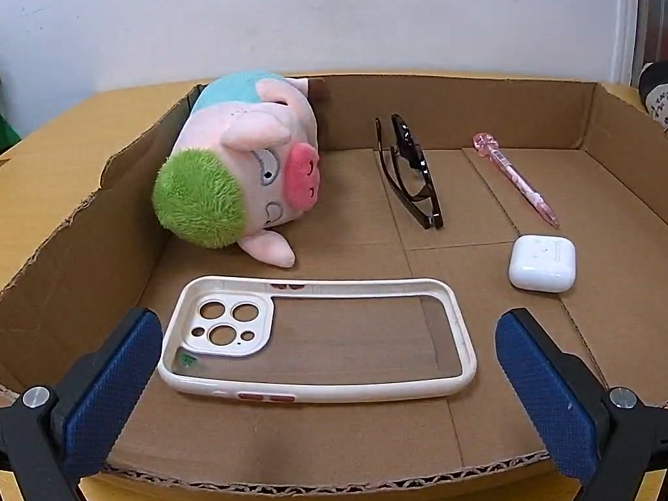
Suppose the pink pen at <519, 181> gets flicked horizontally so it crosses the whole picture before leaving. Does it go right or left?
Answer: left
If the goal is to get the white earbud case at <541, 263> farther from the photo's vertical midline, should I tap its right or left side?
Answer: left
